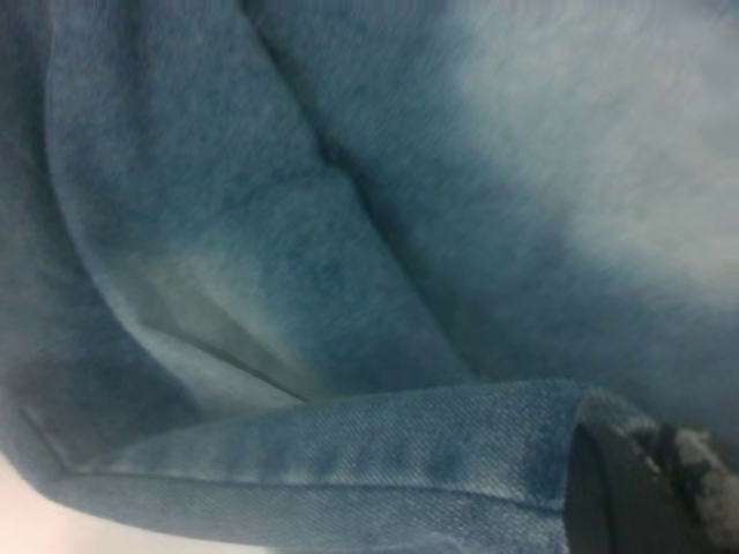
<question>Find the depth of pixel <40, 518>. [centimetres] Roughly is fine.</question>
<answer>30 centimetres.</answer>
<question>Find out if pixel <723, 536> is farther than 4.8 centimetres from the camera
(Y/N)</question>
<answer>Y.</answer>
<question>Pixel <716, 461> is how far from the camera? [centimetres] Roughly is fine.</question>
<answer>11 centimetres.</answer>
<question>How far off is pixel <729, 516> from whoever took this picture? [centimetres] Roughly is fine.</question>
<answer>11 centimetres.</answer>
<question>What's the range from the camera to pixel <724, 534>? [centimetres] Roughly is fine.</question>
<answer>11 centimetres.</answer>
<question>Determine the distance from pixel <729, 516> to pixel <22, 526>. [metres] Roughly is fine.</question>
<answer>0.28 metres.</answer>
